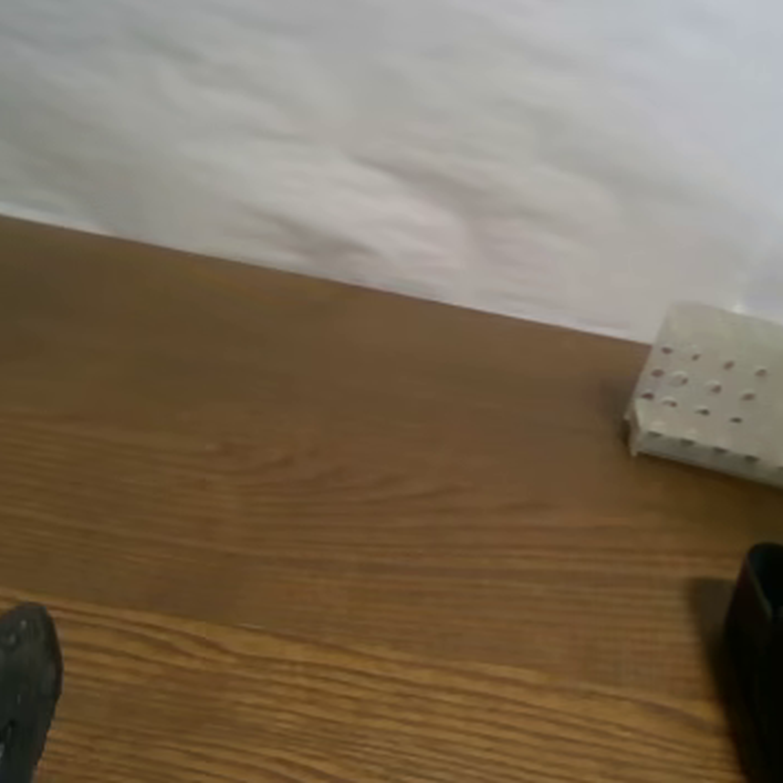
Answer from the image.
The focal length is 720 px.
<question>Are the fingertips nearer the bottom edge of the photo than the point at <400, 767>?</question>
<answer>no</answer>
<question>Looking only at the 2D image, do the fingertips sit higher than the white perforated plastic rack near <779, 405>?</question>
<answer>no</answer>
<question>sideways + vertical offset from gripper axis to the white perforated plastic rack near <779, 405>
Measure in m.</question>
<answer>right: 0.222 meters, down: 0.144 meters</answer>
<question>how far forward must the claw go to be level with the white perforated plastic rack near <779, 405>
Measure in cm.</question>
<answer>35.3 centimeters</answer>
